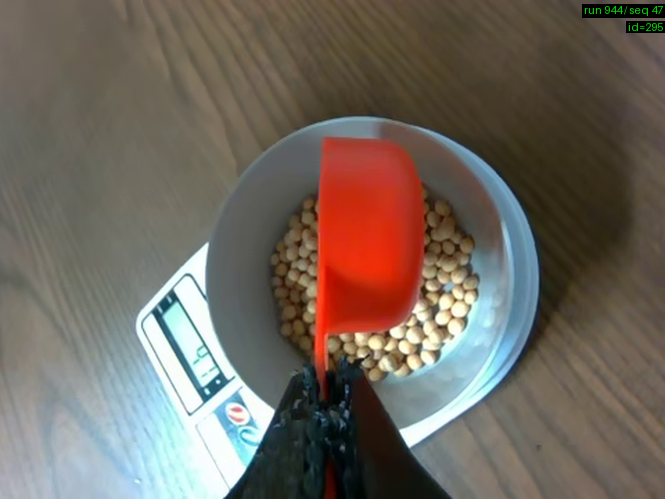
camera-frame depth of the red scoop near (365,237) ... 4.2 in.
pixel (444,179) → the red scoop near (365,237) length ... 3.4 in.
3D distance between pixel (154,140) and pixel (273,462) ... 11.6 in.
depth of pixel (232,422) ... 9.9 in.
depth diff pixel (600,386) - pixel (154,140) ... -4.0 in.
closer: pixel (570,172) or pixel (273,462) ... Pixel (273,462).
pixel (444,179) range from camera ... 7.2 in.
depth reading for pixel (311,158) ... 7.7 in.
